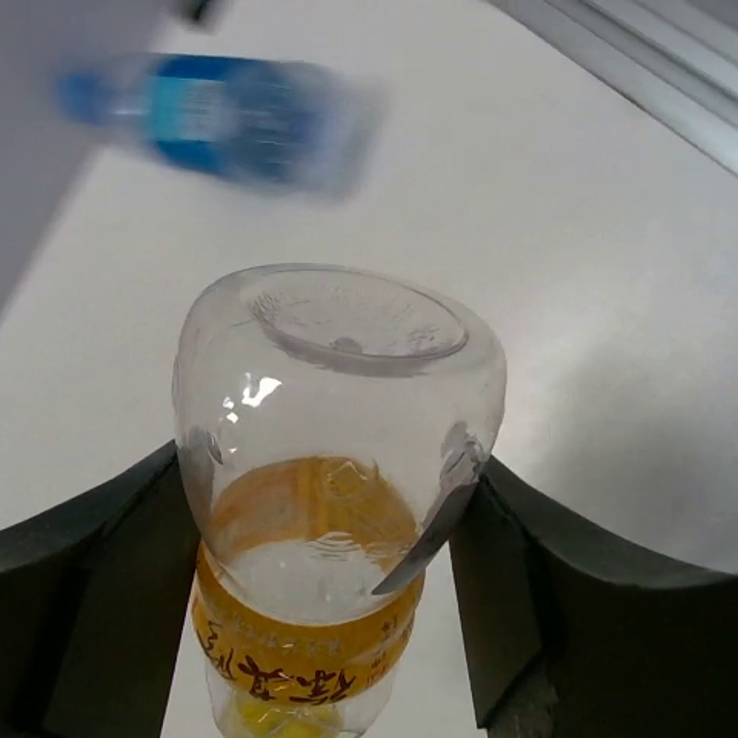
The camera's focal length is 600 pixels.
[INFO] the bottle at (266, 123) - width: 64 mm.
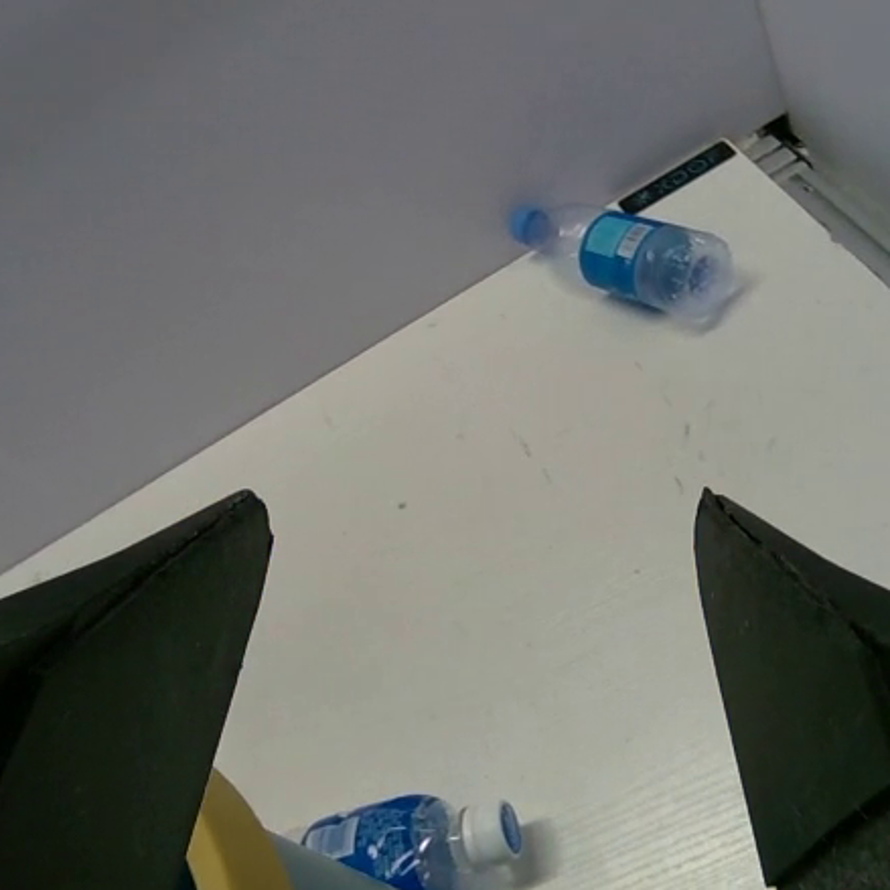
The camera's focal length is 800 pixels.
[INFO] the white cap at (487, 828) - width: 29 mm.
